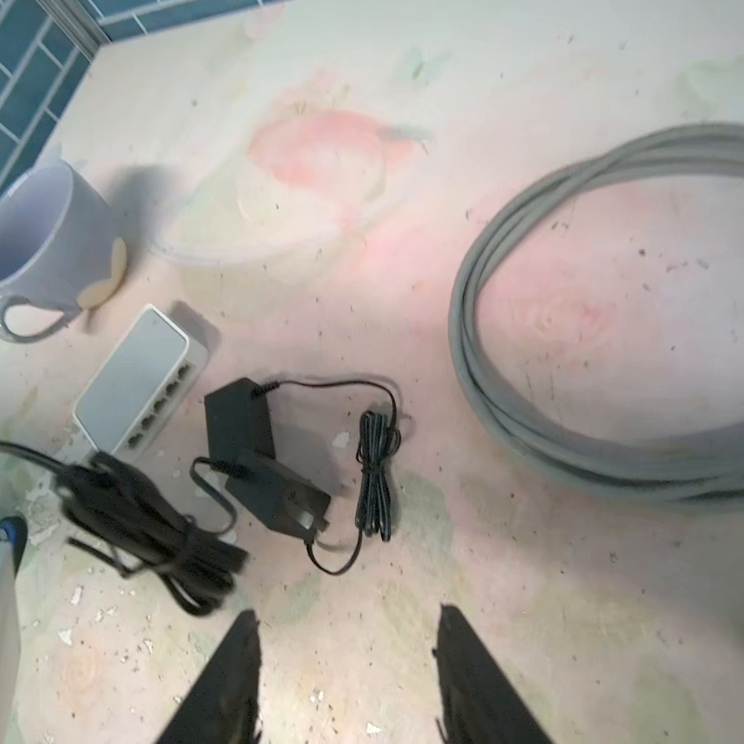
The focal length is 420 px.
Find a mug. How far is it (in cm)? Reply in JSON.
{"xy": [53, 256], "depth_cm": 32.9}
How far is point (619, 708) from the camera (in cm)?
17.3
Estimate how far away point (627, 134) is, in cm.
25.4
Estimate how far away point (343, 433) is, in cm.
26.1
